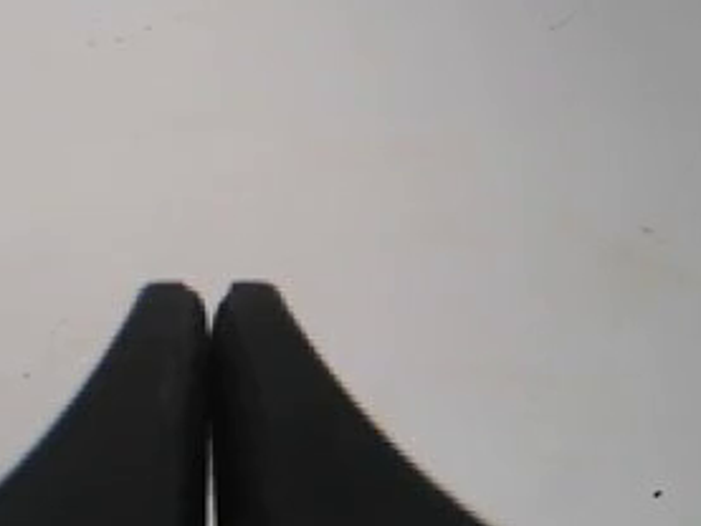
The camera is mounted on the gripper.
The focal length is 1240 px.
Prompt: Estimate how far the spot at (689, 388) lies from the spot at (616, 461) in the physical scene.
Response: 0.036 m

Prompt: Given the spot at (41, 499) and the spot at (287, 241), return the one closer to the camera.
Response: the spot at (41, 499)

Prompt: Compute the depth of the spot at (689, 388) in camera coordinates.
Response: 0.367 m

Prompt: Which object lies further away from the lens, the spot at (616, 461) or the spot at (368, 223)?
Response: the spot at (368, 223)

Prompt: Between the spot at (530, 393) and the spot at (287, 241), how far is it?
Response: 0.092 m

Prompt: In this picture, how far from the camera is the spot at (550, 431)?
Response: 0.353 m

Prompt: Now find how far the spot at (550, 431) is from the spot at (41, 499).
Response: 0.285 m

Prompt: Would you say the spot at (530, 393) lies more than 0.6 m from where the camera is? Yes or no?
Response: no

